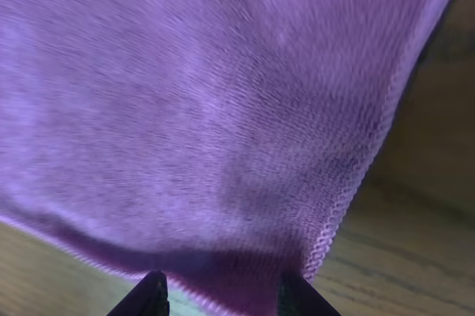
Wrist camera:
### How far does the purple cloth at (154,123) sit to either side of the jaws (mm)?
25mm left

### Compute the up-down displacement of the purple cloth at (154,123) from the gripper's pointing axis in the end effector's frame. (in mm)
36mm up

### How far is the purple cloth at (154,123) from where the picture was taken (mm)?
approximately 126mm

